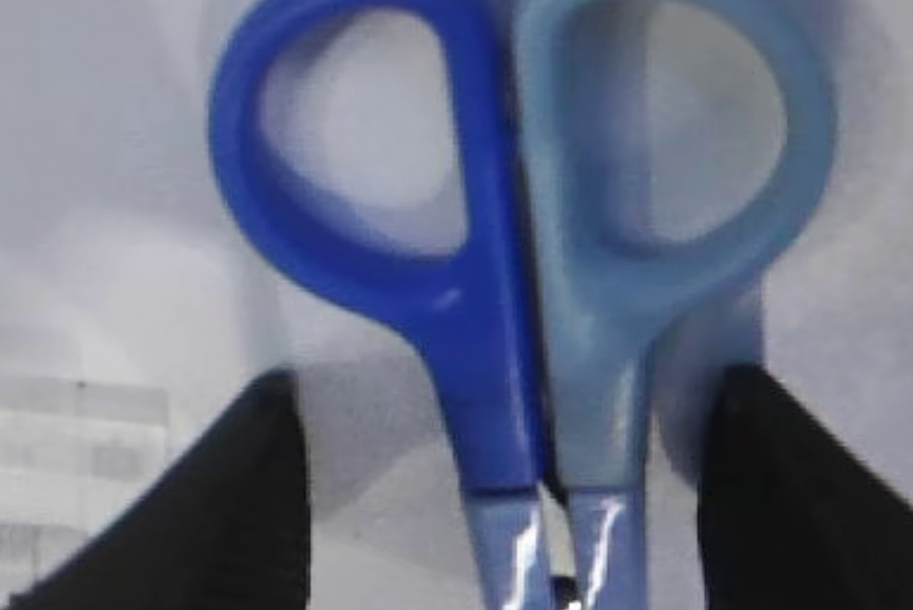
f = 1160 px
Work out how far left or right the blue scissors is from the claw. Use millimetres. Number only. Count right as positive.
2
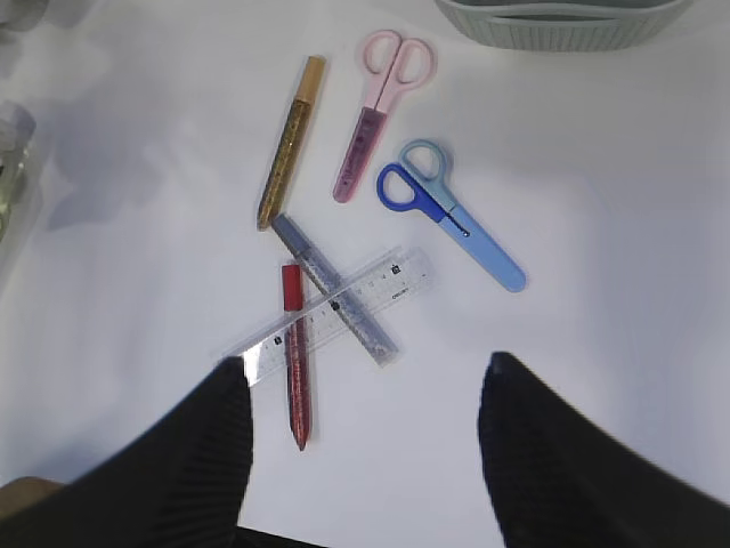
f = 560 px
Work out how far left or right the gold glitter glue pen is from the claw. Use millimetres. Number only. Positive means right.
-37
